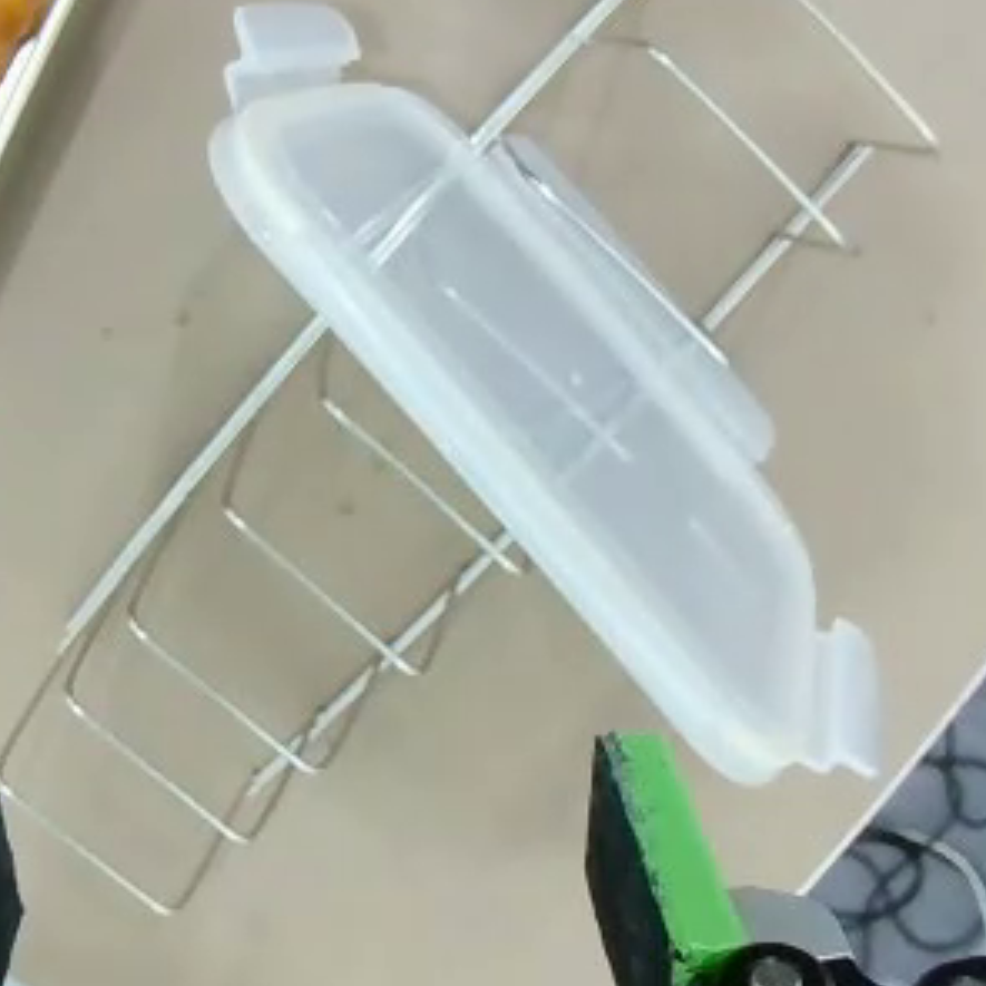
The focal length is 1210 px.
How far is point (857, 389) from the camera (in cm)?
36.5
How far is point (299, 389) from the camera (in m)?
0.394
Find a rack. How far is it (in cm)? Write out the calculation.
Pixel: (295, 750)
Edge pixels: (136, 532), (344, 740)
Size in the image = √((344 − 136)² + (740 − 532)²) = 294 px
Physical size ≈ 10.4 cm
Depth = focal length × physical size ÷ size in the image = 1210 × 10.4 ÷ 294 = 42.8 cm
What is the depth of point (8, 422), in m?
0.413
